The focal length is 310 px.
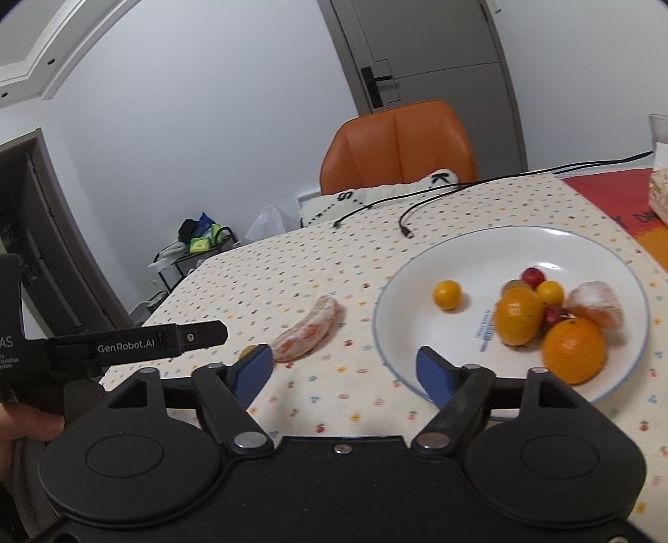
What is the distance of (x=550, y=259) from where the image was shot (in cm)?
23.5

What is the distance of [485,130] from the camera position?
4.786 feet

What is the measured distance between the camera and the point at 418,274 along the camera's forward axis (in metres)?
0.270

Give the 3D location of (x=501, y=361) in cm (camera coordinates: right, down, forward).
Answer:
(10.9, 5.9, 19.0)

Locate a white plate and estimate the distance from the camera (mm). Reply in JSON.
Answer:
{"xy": [409, 267], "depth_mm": 272}

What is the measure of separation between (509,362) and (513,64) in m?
1.694

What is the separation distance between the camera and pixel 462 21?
115.1 centimetres

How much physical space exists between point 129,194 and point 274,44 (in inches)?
59.78

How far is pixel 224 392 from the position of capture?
75mm

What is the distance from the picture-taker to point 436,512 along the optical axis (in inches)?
1.49

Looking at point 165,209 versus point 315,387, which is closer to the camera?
point 315,387

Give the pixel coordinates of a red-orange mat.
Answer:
[614,201]

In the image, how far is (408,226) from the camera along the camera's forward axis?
440 mm

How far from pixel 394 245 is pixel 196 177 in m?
1.841

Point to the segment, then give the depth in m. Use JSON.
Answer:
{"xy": [308, 329], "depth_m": 0.272}

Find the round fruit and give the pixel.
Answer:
[247,351]

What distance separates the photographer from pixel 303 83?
4.808ft

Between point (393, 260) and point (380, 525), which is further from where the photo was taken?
point (393, 260)

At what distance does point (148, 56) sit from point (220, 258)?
6.285 ft

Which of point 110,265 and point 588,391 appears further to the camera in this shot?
point 110,265

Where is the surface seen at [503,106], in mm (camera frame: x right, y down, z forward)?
(881, -927, 1365)
